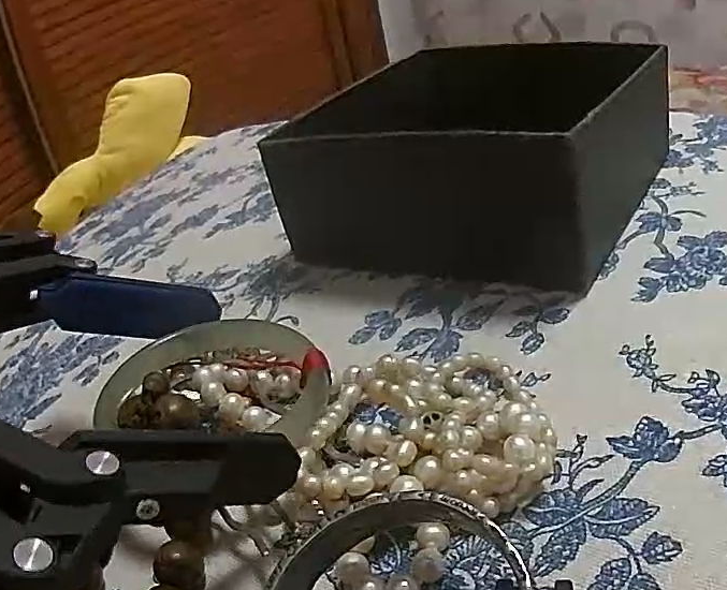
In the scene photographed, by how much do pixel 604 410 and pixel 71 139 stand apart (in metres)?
0.96

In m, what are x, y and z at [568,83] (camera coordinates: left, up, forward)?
(-0.090, 0.104, 0.293)

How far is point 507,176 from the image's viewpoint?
7.93 inches

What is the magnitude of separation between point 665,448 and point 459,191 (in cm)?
10.8

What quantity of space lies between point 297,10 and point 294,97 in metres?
0.19

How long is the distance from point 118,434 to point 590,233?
152mm

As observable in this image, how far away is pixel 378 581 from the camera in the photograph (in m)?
0.14

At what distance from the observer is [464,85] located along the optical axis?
0.33m

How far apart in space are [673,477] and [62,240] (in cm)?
43.1

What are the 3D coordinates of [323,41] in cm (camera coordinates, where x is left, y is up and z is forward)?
(11.1, 55.4, 137.7)

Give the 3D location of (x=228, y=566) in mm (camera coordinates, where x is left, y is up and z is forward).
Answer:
(38, -67, 159)

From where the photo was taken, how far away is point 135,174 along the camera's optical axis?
2.410 ft

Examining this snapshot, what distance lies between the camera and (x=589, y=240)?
20.3cm

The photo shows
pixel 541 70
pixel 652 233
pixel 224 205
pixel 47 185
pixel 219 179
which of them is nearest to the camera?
pixel 652 233

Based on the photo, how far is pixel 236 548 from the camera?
16.3 centimetres

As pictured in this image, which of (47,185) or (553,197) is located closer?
(553,197)

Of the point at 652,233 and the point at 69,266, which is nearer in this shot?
the point at 69,266

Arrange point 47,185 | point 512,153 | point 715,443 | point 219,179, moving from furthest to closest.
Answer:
point 47,185
point 219,179
point 512,153
point 715,443

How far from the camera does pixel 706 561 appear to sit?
11.9 centimetres

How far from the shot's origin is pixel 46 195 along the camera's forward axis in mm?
656

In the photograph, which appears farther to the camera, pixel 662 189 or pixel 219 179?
pixel 219 179

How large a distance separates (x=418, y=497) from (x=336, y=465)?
0.101 feet

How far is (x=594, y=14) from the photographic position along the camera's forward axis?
1.95 metres
